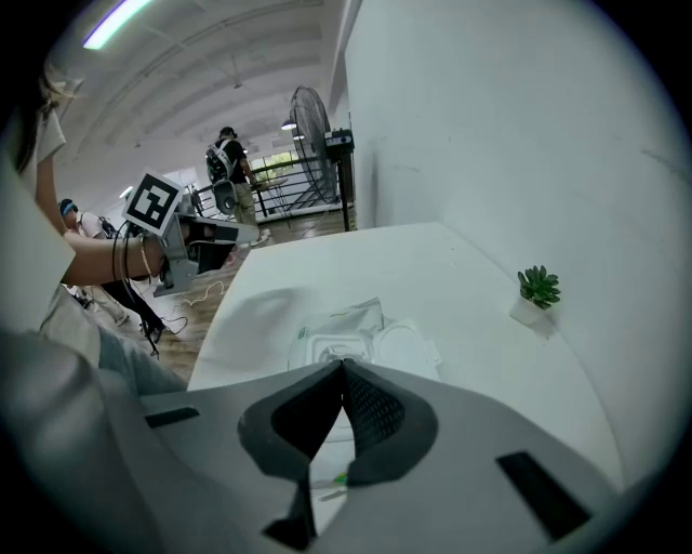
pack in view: yep
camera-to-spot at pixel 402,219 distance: 0.740 m
